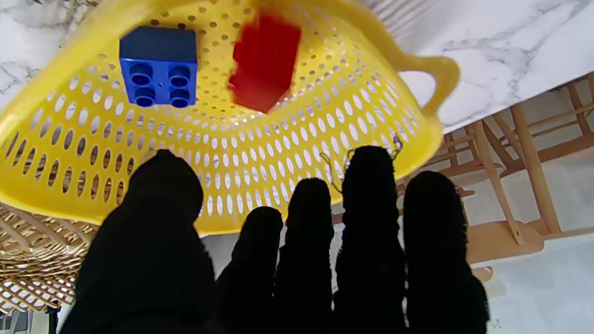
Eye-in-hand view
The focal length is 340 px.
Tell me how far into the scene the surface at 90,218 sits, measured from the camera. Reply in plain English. By my estimate, the surface at 90,218 is 16.7 centimeters from the camera.
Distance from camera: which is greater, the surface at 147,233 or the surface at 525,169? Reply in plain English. From the camera's viewpoint, the farther of the surface at 147,233 and the surface at 525,169 is the surface at 525,169.
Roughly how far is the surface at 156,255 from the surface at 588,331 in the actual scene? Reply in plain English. The segment joining the surface at 156,255 and the surface at 588,331 has a length of 56.3 centimeters.
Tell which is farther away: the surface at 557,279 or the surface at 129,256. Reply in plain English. Checking the surface at 557,279 against the surface at 129,256, the farther from the camera turns out to be the surface at 557,279.
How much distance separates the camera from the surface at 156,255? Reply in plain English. The image puts the surface at 156,255 at a depth of 6.4 centimeters.
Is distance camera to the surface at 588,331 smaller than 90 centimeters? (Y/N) Y.
